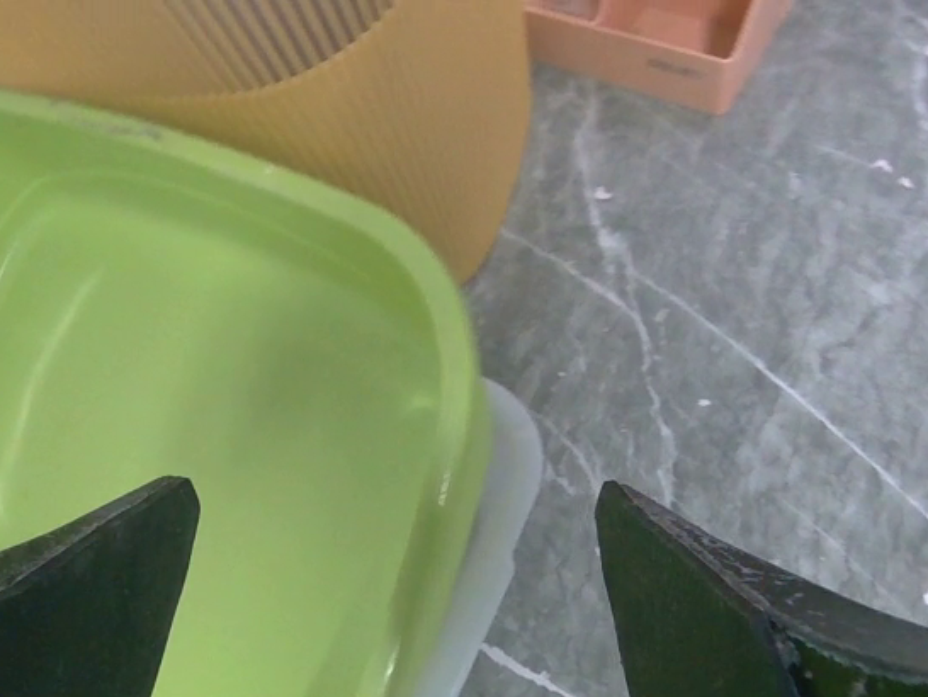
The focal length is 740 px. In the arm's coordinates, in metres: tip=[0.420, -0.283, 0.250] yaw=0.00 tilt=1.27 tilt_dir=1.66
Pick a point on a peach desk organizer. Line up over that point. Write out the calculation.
Peach desk organizer: pixel (622, 43)
Where the gripper would land: (450, 540)
Offset right in the picture ≈ 0.063 m
Offset up in the picture ≈ 0.313 m
Picture right, in the arm's axes = (cos(yaw), sin(yaw)) = (cos(0.00), sin(0.00)) = (1.000, 0.000)
Picture up, in the arm's axes = (-sin(yaw), cos(yaw)) = (0.000, 1.000)
Move = offset right × picture right + offset up × picture up = 0.063 × (1.000, 0.000) + 0.313 × (0.000, 1.000) = (0.063, 0.313) m
New position = tip + move = (0.420, -0.283) + (0.063, 0.313) = (0.483, 0.030) m
Distance to move = √(0.063² + 0.313²) = 0.319 m
Lined up to begin with (within 0.02 m)? 0.319 ≥ 0.02, so no
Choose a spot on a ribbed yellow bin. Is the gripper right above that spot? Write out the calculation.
Ribbed yellow bin: pixel (367, 92)
Where the gripper would land: (450, 540)
Offset right in the picture ≈ -0.035 m
Offset up in the picture ≈ 0.171 m
Picture right, in the arm's axes = (cos(yaw), sin(yaw)) = (cos(0.00), sin(0.00)) = (1.000, 0.000)
Picture up, in the arm's axes = (-sin(yaw), cos(yaw)) = (0.000, 1.000)
Move = offset right × picture right + offset up × picture up = -0.035 × (1.000, 0.000) + 0.171 × (0.000, 1.000) = (-0.035, 0.171) m
New position = tip + move = (0.420, -0.283) + (-0.035, 0.171) = (0.385, -0.112) m
Distance to move = √((-0.035)² + 0.171²) = 0.175 m
Lined up (within 0.02 m)? 0.175 ≥ 0.02, so no
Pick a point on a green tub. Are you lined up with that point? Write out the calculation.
Green tub: pixel (107, 310)
Where the gripper would land: (450, 540)
Offset right in the picture ≈ -0.200 m
Offset up in the picture ≈ 0.142 m
Picture right, in the arm's axes = (cos(yaw), sin(yaw)) = (cos(0.00), sin(0.00)) = (1.000, 0.000)
Picture up, in the arm's axes = (-sin(yaw), cos(yaw)) = (0.000, 1.000)
Move = offset right × picture right + offset up × picture up = -0.200 × (1.000, 0.000) + 0.142 × (0.000, 1.000) = (-0.200, 0.142) m
New position = tip + move = (0.420, -0.283) + (-0.200, 0.142) = (0.220, -0.141) m
Distance to move = √((-0.200)² + 0.142²) = 0.245 m
Lined up (within 0.02 m)? 0.245 ≥ 0.02, so no
